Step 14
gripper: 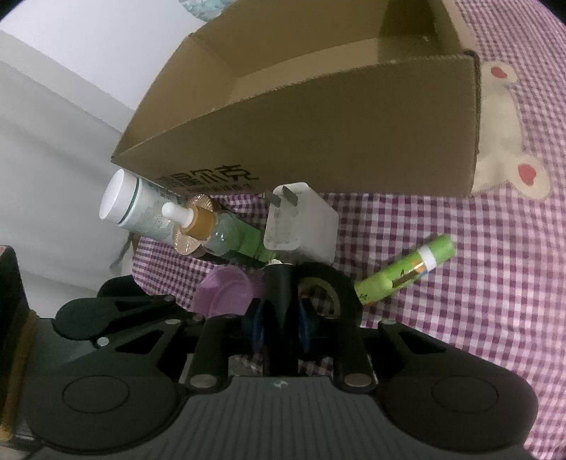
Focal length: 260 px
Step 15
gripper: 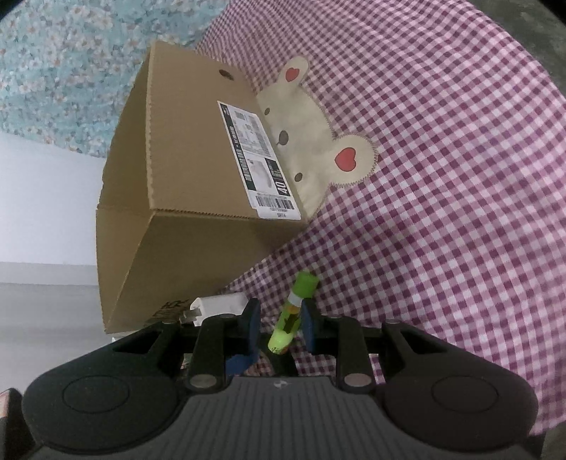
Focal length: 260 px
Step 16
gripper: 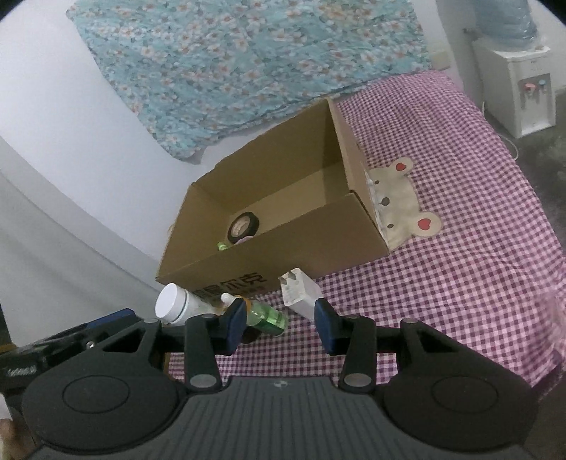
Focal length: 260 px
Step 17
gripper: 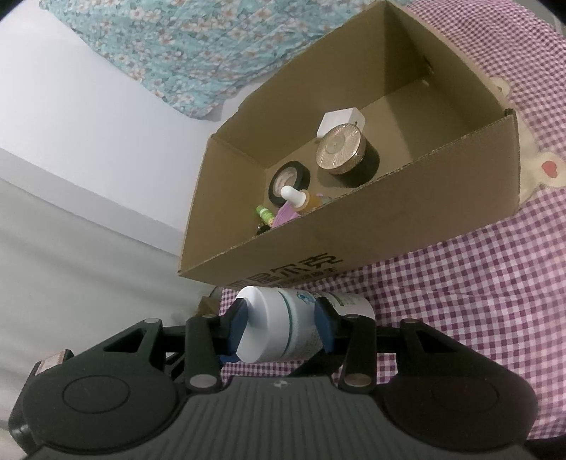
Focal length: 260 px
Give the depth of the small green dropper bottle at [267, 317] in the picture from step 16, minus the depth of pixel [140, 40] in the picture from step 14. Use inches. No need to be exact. -12 inches
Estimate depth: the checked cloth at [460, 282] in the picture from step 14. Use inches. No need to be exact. 5 inches
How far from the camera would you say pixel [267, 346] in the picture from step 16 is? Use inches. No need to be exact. 12 inches
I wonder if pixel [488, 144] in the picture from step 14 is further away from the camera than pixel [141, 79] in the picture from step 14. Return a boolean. false
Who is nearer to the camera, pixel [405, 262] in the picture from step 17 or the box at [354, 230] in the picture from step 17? the box at [354, 230] in the picture from step 17
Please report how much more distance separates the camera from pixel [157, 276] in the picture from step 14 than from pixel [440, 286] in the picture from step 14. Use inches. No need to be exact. 7 inches
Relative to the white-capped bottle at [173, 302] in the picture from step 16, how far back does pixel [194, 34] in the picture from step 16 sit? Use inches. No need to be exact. 17 inches
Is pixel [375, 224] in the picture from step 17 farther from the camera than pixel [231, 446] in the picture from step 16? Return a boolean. true
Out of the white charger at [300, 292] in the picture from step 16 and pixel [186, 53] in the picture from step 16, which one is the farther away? pixel [186, 53] in the picture from step 16
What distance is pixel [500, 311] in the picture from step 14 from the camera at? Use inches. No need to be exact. 5 inches
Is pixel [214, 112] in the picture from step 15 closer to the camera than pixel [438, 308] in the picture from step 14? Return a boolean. false
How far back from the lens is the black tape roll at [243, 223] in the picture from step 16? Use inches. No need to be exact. 19 inches
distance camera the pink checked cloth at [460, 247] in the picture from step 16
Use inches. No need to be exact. 9 inches
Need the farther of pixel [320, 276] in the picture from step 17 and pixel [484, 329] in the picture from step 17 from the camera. pixel [320, 276] in the picture from step 17
